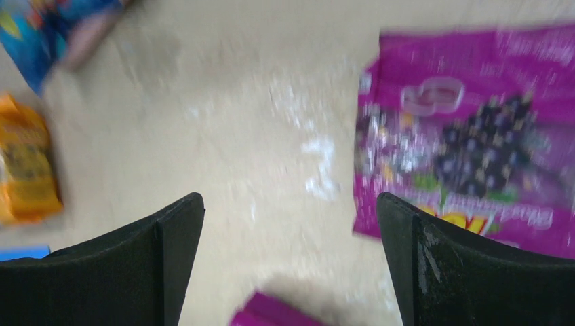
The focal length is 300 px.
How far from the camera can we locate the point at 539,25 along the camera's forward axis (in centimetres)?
21.5

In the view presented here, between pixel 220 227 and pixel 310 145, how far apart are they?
14.2 cm

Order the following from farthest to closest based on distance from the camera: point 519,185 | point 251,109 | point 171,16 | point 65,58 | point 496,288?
point 65,58, point 171,16, point 251,109, point 519,185, point 496,288

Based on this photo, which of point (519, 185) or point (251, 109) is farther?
point (251, 109)

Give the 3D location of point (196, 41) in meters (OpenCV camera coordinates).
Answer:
(-0.108, -0.142, 0.328)

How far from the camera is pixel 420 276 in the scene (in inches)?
3.91

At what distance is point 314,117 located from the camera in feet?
0.935

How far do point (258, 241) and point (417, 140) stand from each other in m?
0.198

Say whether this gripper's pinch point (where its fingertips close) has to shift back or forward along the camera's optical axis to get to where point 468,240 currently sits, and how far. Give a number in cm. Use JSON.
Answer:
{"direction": "back", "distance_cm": 6.5}

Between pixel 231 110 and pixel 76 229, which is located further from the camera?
pixel 76 229

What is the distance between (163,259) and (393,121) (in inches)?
6.39

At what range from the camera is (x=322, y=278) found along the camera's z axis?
29.4cm

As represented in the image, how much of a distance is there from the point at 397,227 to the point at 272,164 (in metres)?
0.196

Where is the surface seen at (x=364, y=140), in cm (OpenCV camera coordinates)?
(5.1, -2.0, 20.9)

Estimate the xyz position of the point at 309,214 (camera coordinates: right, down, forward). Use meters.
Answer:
(0.016, 0.047, 0.294)

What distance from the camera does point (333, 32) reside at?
27.2cm

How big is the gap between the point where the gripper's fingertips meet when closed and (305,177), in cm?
14.4

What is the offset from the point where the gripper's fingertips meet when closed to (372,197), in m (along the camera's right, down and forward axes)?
(0.055, 0.004, 0.048)

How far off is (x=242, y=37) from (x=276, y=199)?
172mm

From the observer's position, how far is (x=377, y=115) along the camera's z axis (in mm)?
205

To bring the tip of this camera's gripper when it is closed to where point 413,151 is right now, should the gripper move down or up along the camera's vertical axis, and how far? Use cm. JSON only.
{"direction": "up", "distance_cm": 2.6}

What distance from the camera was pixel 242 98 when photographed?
1.024 feet

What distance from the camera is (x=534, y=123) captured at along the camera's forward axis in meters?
0.173

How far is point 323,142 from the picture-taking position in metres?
0.284

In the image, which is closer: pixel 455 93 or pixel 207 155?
pixel 455 93

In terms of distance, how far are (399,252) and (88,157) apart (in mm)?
442

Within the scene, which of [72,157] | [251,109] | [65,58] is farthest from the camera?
[72,157]
